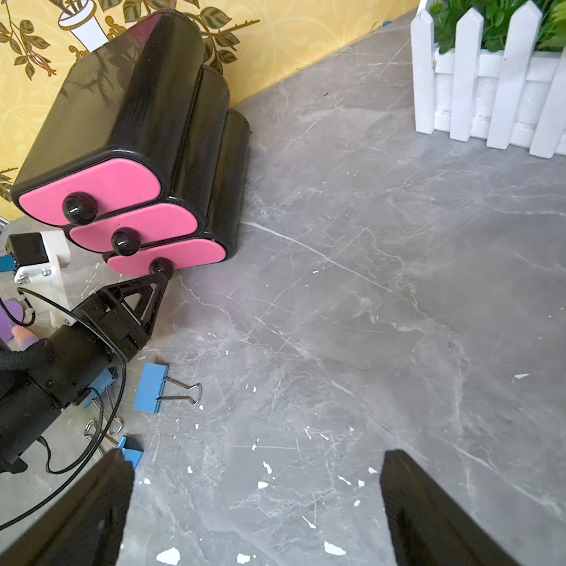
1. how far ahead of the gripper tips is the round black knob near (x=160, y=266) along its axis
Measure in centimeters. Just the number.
31
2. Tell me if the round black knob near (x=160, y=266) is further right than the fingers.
No
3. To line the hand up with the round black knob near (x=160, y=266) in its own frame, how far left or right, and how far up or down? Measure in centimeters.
left by 12; down by 7
